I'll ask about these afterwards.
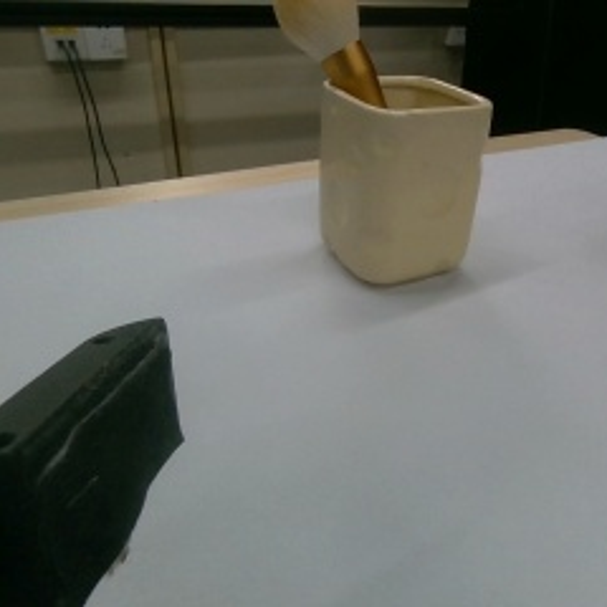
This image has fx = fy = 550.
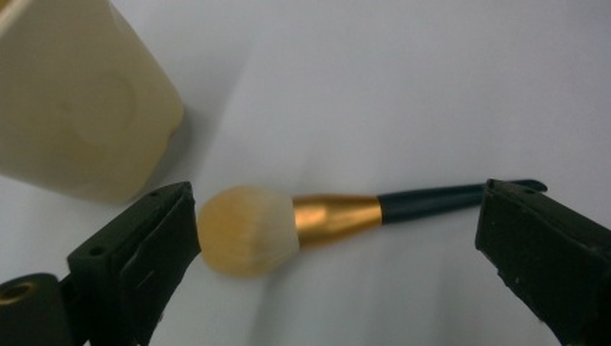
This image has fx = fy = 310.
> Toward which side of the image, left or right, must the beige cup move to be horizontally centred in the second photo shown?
right
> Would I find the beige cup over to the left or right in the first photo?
right
